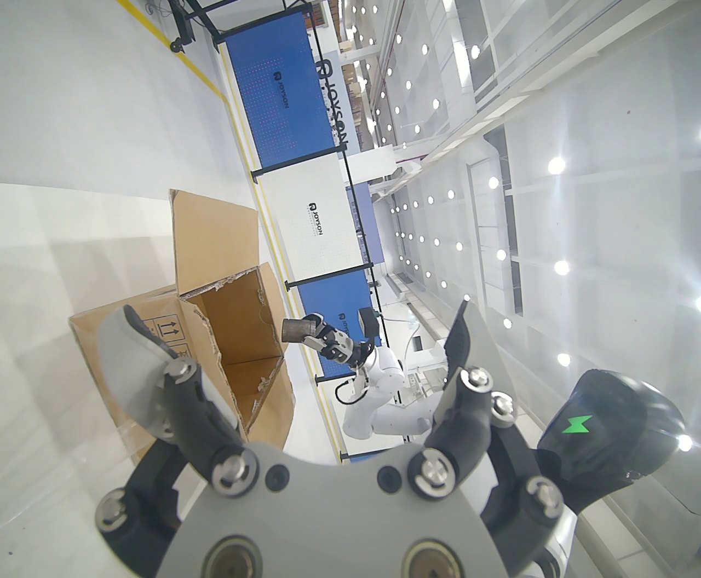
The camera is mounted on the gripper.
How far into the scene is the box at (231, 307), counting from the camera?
Around 62.0 cm.
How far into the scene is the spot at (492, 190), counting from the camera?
Around 501.8 cm.
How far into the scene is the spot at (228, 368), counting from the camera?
Around 63.9 cm.
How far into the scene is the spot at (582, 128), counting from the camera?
Around 321.1 cm.
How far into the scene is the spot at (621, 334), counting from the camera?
Around 333.1 cm.
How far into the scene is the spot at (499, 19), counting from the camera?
Around 356.7 cm.
